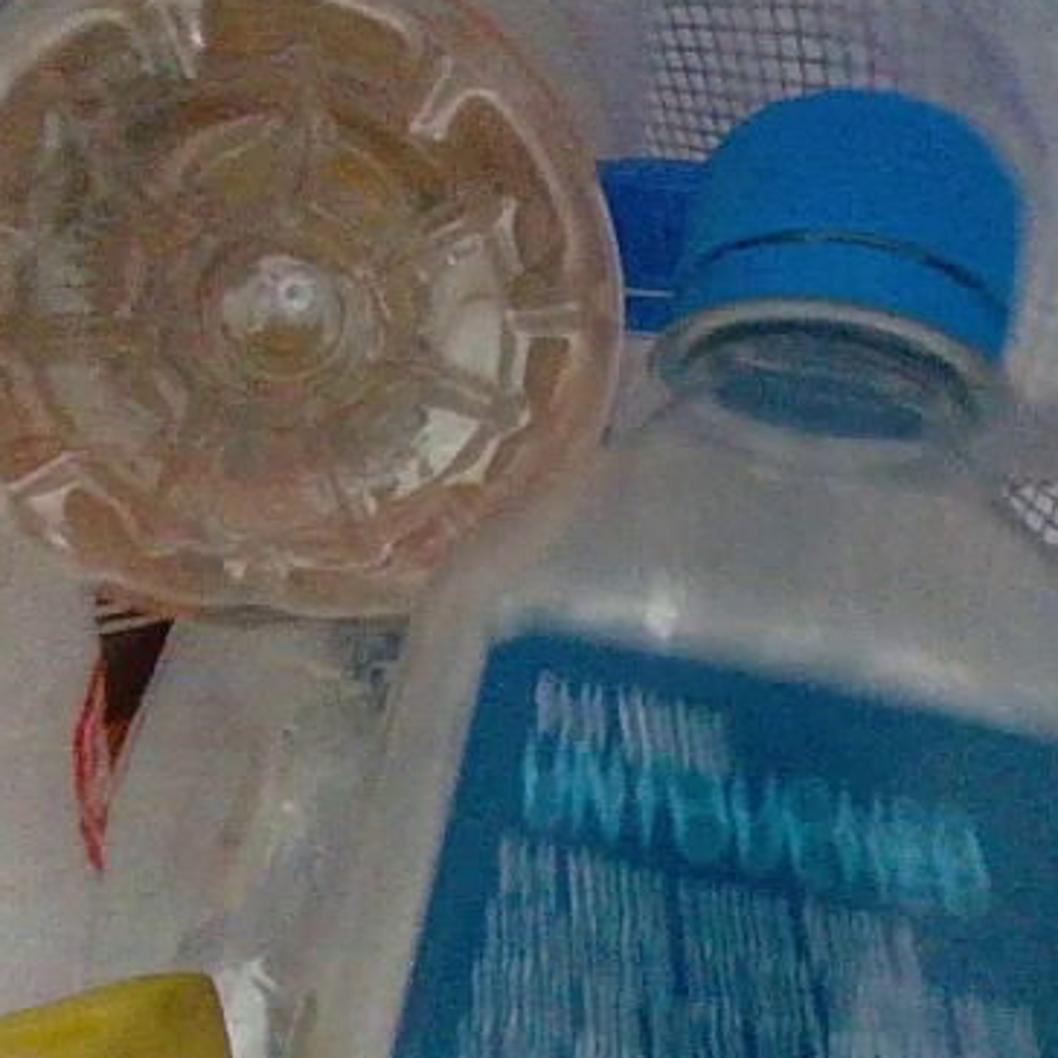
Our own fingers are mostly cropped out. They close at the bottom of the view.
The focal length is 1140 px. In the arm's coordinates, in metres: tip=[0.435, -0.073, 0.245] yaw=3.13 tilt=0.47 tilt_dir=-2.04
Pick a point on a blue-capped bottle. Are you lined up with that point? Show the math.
Blue-capped bottle: pixel (731, 940)
Going straight down, the gripper lands at: (659, 1021)
Error right in the image ≈ 0.002 m
Error up in the image ≈ 0.012 m
Image right, in the arm's axes = (cos(yaw), sin(yaw)) = (cos(3.13), sin(3.13)) = (-1.000, 0.012)
Image up, in the arm's axes = (-sin(yaw), cos(yaw)) = (-0.012, -1.000)
Move = error right · image right + error up · image up = 0.002 · (-1.000, 0.012) + 0.012 · (-0.012, -1.000) = (-0.002, -0.012) m
New position = tip + move = (0.435, -0.073) + (-0.002, -0.012) = (0.433, -0.085) m
Length of the move = √((-0.002)² + (-0.012)²) = 0.012 m
Lined up (within 0.02 m)? 0.012 < 0.02, so yes
